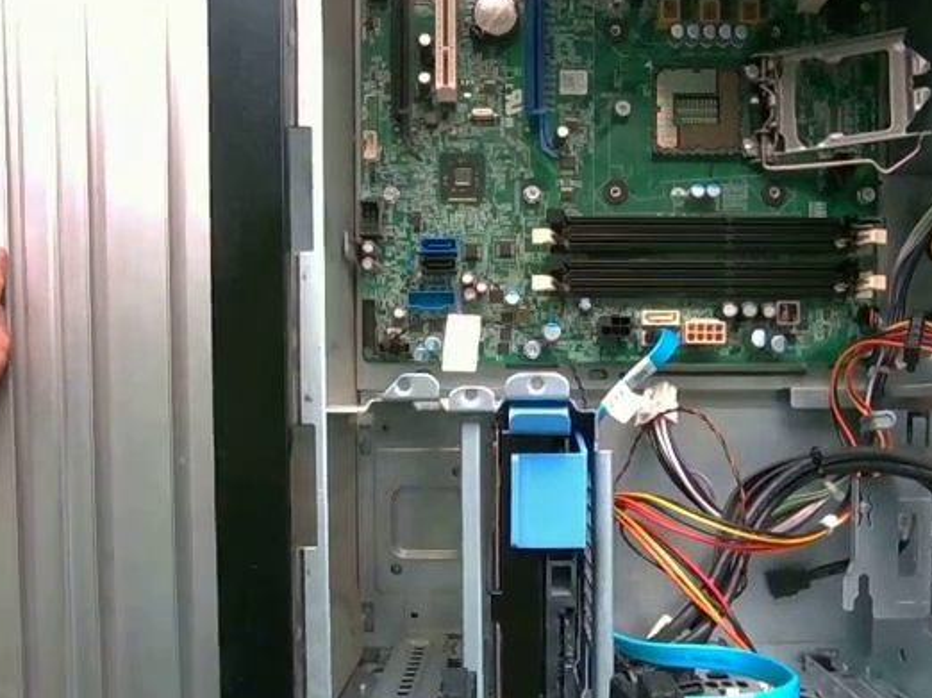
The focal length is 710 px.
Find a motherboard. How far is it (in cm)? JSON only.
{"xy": [582, 177], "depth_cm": 32.9}
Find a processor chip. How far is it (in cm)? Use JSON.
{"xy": [699, 100], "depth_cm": 32.7}
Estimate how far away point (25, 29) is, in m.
0.342
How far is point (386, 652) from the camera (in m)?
0.345
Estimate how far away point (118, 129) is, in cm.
34.5
